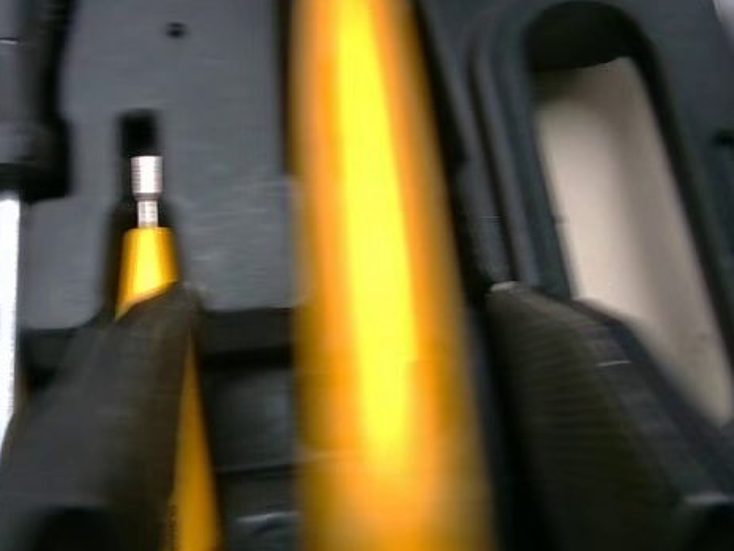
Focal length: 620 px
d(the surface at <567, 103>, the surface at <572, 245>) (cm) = 3.2
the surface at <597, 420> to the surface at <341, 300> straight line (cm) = 3.9
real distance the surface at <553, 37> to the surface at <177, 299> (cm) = 9.2
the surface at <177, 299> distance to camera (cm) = 9.3
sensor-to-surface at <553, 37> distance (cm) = 12.9
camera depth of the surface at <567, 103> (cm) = 13.4
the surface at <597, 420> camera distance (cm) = 7.2
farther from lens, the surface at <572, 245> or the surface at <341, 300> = surface at <572, 245>
